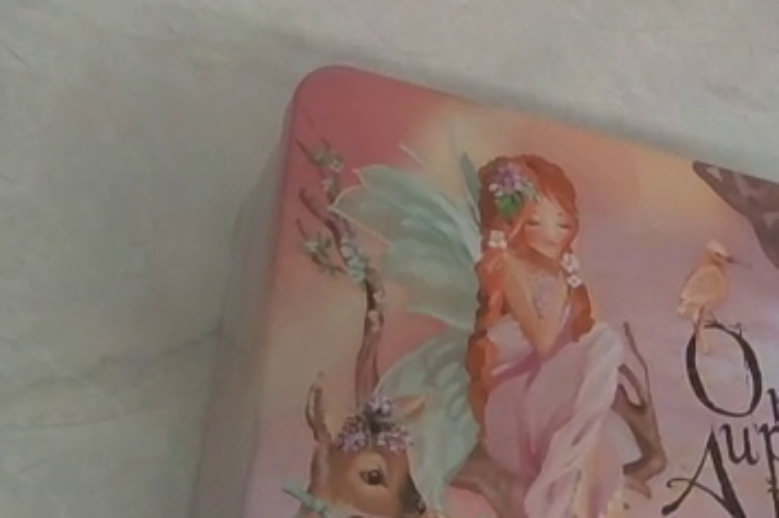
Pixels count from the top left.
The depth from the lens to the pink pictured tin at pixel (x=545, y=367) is 22 cm.
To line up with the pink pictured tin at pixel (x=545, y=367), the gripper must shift right.
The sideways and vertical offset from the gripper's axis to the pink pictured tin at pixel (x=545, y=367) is 4 cm to the right and 8 cm down.
